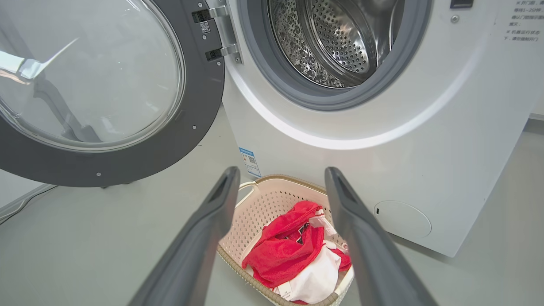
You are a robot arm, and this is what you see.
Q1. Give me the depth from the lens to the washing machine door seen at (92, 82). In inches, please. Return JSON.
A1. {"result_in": 13.8}

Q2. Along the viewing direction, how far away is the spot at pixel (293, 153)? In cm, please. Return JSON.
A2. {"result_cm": 55.3}

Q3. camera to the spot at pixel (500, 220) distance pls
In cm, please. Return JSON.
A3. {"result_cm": 48.9}

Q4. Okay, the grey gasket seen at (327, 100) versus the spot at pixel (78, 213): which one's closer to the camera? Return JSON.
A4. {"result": "grey gasket seen at (327, 100)"}

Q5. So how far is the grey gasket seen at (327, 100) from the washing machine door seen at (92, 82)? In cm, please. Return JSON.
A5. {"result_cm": 41.0}

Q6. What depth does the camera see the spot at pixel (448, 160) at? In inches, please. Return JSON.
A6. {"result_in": 12.6}

